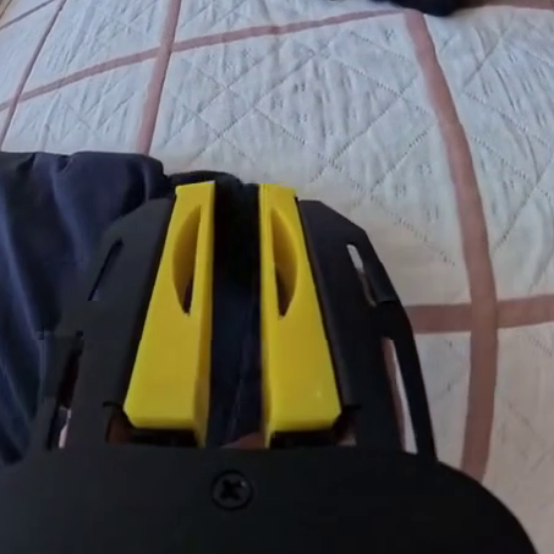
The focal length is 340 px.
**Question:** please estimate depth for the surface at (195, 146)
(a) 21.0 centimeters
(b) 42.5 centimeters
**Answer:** a

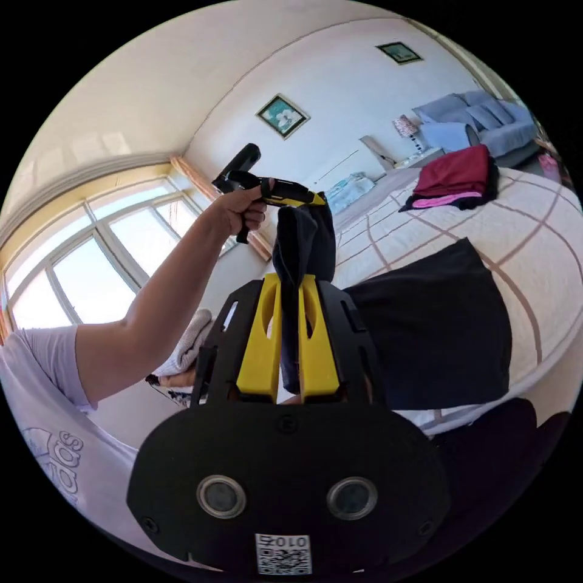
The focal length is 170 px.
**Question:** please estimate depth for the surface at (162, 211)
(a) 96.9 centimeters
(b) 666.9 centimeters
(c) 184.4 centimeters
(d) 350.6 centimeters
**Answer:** c

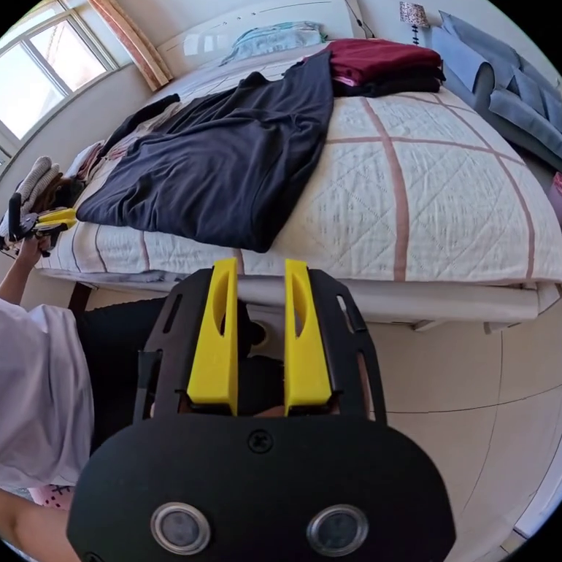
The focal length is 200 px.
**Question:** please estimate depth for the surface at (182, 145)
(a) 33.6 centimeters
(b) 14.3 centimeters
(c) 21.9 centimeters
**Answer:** a

